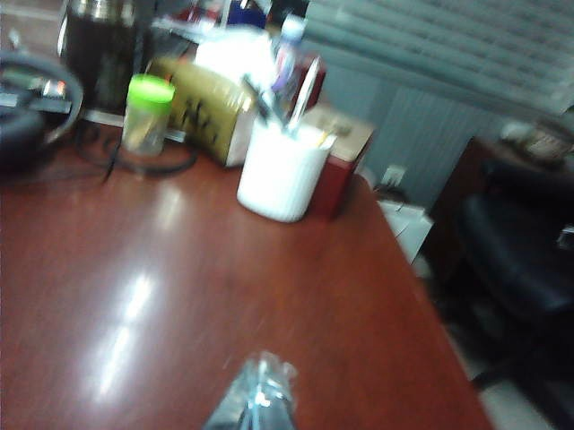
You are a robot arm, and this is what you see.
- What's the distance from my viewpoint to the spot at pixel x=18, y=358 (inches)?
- 9.7 inches.
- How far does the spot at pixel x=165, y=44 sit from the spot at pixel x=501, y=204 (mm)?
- 1115 millimeters.
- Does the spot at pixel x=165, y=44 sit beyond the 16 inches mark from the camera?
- Yes.
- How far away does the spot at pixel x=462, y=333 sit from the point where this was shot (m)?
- 1.586 meters.
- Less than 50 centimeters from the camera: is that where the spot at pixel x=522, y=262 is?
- No.
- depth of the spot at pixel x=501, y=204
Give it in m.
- 1.335 meters.
